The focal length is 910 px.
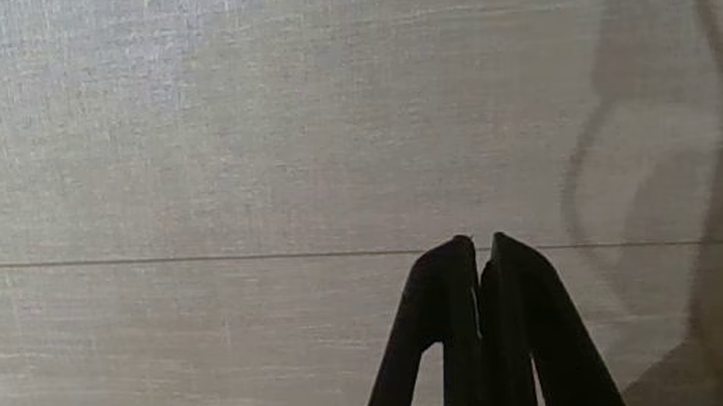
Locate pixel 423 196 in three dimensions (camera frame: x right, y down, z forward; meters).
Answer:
(0.031, -0.002, 0.443)

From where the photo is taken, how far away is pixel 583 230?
443mm

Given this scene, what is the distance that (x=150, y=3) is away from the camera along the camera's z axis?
16.76 inches

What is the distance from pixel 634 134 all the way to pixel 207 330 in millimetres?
234

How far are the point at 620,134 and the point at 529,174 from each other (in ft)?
0.152

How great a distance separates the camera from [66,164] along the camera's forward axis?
17.76 inches

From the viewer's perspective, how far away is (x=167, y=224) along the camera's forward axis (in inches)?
17.98

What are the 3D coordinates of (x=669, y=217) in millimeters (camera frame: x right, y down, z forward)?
(151, 7, 438)

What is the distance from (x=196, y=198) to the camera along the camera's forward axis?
45.2cm

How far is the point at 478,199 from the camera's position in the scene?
442mm

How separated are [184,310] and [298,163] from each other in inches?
3.93

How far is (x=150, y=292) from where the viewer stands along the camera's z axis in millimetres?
468

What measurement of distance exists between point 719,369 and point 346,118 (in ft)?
0.760

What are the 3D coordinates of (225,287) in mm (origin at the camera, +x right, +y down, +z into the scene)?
(-68, 43, 464)

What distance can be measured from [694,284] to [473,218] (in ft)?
0.383

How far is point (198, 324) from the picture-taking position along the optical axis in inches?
18.58

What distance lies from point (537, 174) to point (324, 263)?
0.372 feet

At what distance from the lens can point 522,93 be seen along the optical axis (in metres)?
0.426
